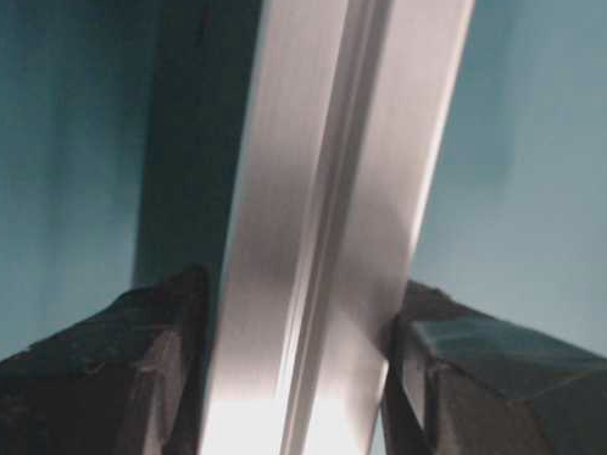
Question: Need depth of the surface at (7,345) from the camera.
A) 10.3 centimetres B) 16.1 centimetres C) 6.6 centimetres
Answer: B)

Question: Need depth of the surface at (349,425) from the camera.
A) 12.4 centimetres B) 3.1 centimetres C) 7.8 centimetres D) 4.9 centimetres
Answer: A)

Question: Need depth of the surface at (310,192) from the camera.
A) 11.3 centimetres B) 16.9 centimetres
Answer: A)

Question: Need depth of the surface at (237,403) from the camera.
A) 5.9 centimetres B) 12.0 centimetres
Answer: B)

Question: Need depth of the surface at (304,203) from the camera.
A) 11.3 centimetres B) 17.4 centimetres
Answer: A)

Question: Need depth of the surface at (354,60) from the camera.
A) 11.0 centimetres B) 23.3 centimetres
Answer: A)

